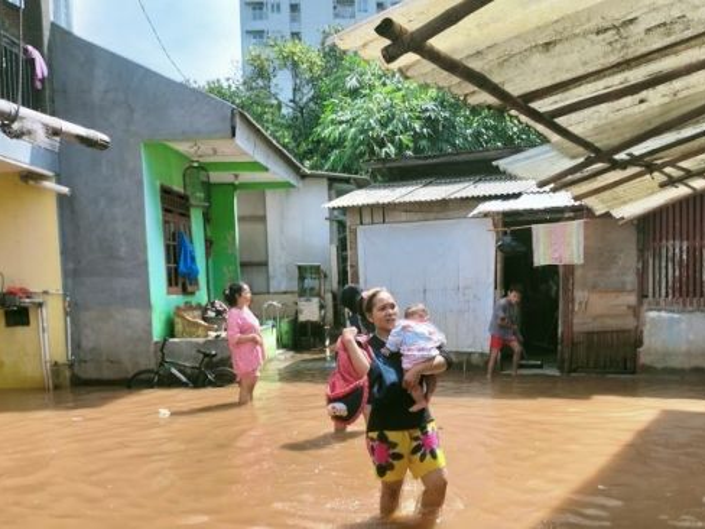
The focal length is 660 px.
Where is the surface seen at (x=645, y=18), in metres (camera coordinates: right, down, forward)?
(1.11, -0.93, 2.50)

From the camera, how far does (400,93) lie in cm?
2019

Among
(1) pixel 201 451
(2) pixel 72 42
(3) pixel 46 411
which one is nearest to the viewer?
(1) pixel 201 451

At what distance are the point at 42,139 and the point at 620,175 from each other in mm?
4908

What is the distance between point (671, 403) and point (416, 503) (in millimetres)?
4842

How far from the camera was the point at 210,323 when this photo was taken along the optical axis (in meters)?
11.2

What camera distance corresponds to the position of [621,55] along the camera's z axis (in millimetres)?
2829

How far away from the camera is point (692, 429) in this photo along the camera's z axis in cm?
672

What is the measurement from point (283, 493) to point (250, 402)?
3.71 meters

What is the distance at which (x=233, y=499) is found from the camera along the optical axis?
5.04 m

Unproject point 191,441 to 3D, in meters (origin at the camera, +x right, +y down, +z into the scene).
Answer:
(-1.67, 1.84, 6.88)

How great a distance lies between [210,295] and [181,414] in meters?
5.93

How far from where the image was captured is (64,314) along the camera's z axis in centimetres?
1050

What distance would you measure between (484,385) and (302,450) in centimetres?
440

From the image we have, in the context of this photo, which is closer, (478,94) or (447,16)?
(447,16)

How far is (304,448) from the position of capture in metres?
6.43

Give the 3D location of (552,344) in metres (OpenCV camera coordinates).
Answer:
(4.16, 1.67, 13.75)

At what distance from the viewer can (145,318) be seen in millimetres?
10425

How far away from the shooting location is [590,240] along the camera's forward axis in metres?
10.5

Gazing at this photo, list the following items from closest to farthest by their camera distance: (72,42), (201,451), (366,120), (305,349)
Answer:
(201,451) < (72,42) < (305,349) < (366,120)

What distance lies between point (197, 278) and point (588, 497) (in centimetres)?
934

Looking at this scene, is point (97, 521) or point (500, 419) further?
point (500, 419)

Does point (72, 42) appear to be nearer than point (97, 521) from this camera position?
No
